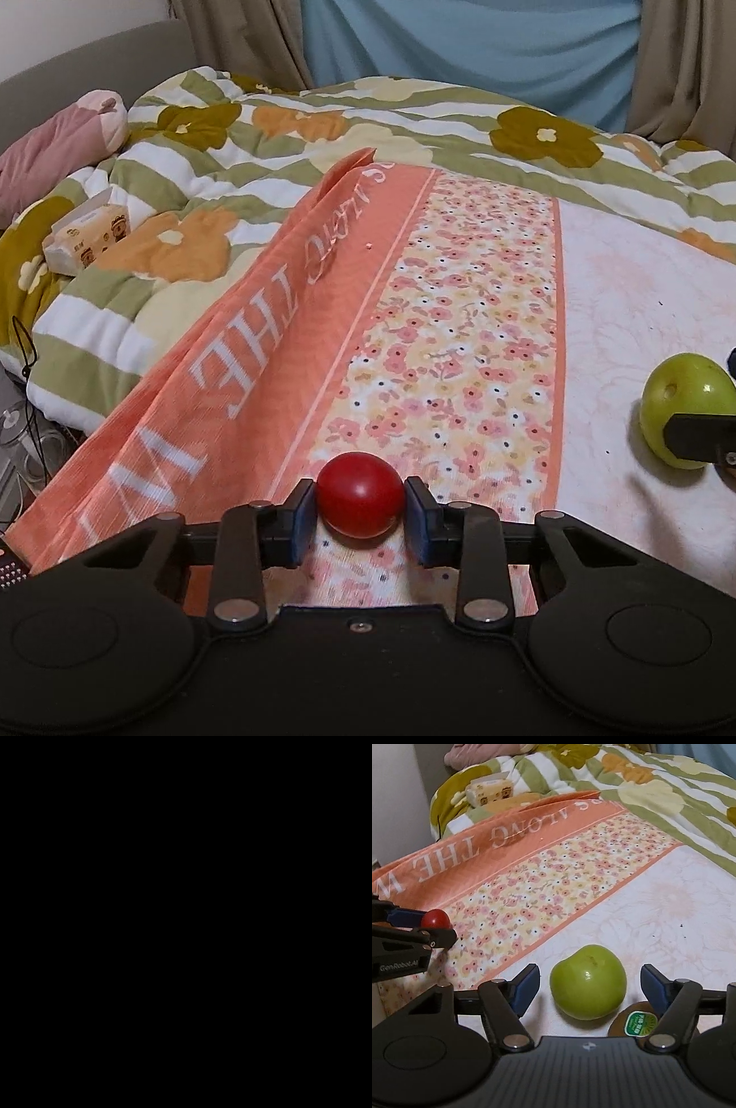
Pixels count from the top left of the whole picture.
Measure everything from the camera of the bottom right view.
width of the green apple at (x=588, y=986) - 54 mm
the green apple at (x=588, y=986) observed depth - 151 mm
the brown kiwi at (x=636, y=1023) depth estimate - 140 mm
